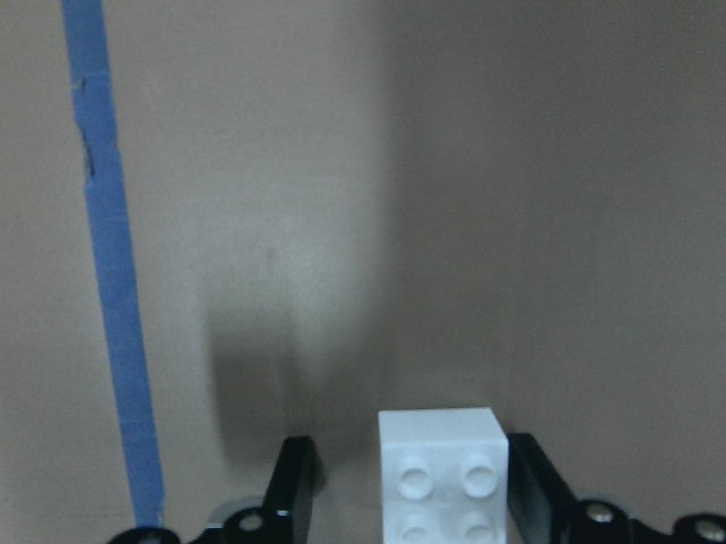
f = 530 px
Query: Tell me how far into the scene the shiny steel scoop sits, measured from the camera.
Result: not in this picture
Query: Where in the image do you see the white block, and how far from the camera (in inches)?
Result: [441, 470], 5.3 in
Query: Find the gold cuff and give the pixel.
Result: gold cuff not visible
Query: Estimate how far from the lens the spot at [137, 490] is.
Result: approx. 6.1 in
Query: Tell me the distance from the viewpoint to the spot at [7, 64].
Result: approx. 5.1 in
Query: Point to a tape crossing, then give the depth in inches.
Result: not in view
